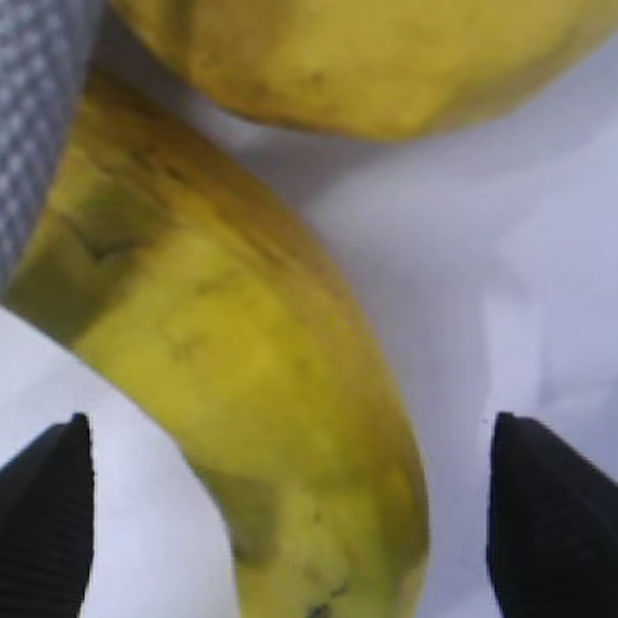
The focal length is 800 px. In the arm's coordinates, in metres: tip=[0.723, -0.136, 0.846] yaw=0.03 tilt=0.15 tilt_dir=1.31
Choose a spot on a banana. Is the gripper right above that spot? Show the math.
Banana: at (213, 353)
Spot straight below the gripper: (288, 472)
Error right in the picture ≈ -0.010 m
Error up in the picture ≈ 0.025 m
Picture right, in the arm's axes = (cos(yaw), sin(yaw)) = (cos(0.03), sin(0.03)) = (1.000, 0.030)
Picture up, in the arm's axes = (-sin(yaw), cos(yaw)) = (-0.030, 1.000)
Move = error right × picture right + error up × picture up = -0.010 × (1.000, 0.030) + 0.025 × (-0.030, 1.000) = (-0.011, 0.025) m
Target = tip + move = (0.723, -0.136) + (-0.011, 0.025) = (0.712, -0.111) m
Distance to move = √((-0.011)² + 0.025²) = 0.027 m
Lined up (within 0.02 m)? 0.027 ≥ 0.02, so no
